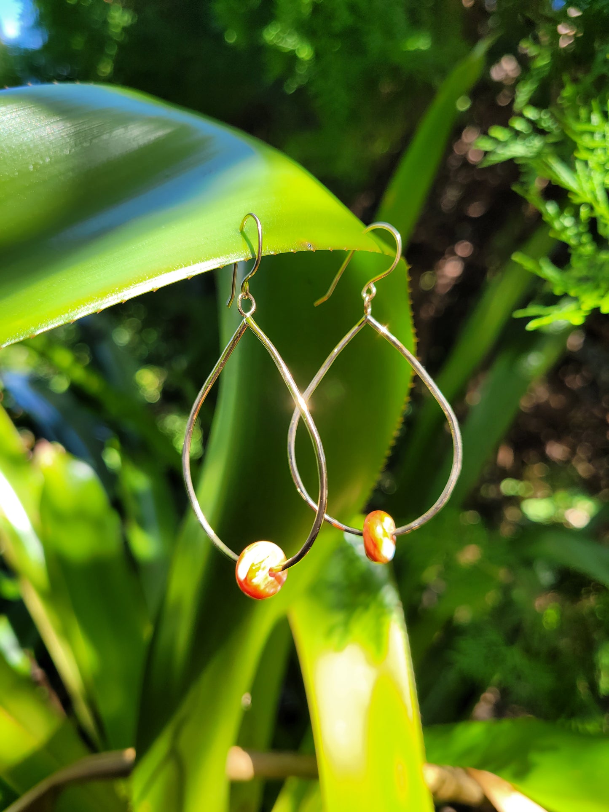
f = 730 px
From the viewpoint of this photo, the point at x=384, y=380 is 5.1 inches away.
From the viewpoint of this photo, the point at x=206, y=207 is 3.7 inches away.
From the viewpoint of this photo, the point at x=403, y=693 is 5.4 inches away.
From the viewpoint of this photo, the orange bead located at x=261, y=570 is 4.6 inches away.
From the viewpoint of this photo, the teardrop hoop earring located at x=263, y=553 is 4.7 inches away.
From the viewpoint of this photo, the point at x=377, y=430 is 5.2 inches away.
